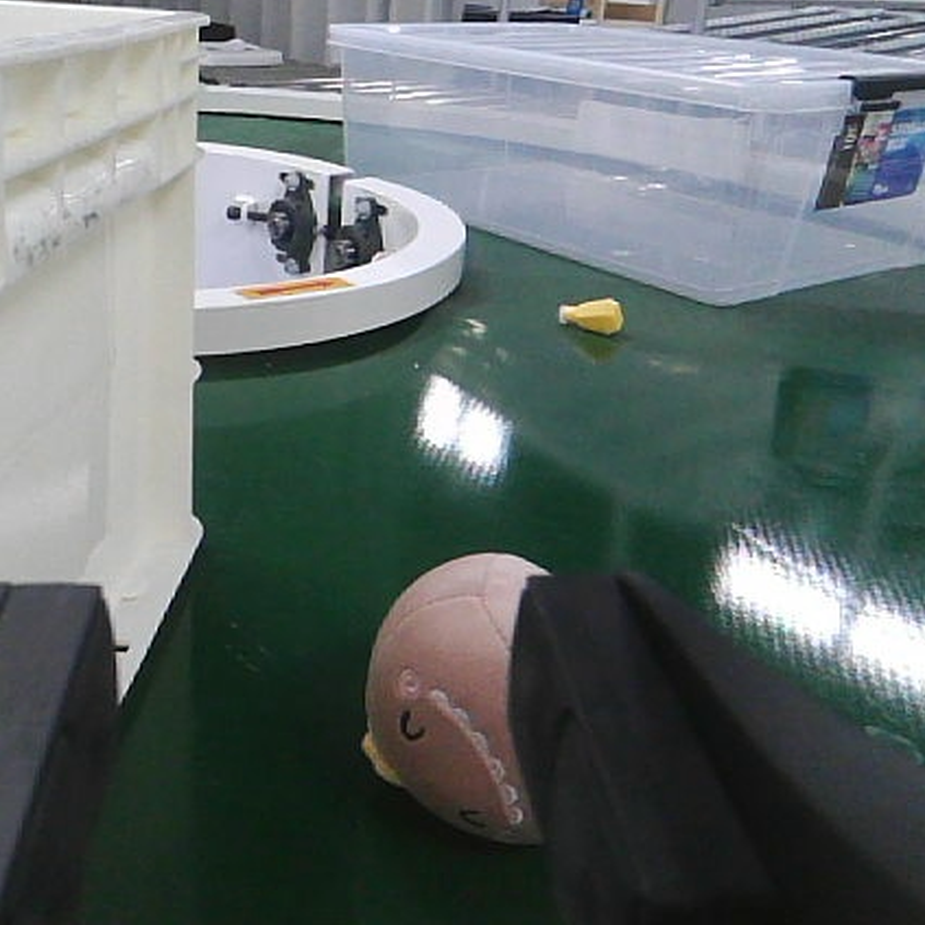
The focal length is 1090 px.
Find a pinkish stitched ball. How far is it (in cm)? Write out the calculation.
Location: (458, 698)
Endpoints: (451, 823), (458, 559)
Size in the image = √((458 - 451)² + (823 - 559)²) = 264 px
Actual size ≈ 7.2 cm
Depth = focal length × actual size / size in the image = 1090 × 7.2 / 264 = 29.7 cm
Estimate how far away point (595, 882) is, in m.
0.085
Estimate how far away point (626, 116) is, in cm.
88.7
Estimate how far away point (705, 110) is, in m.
0.821
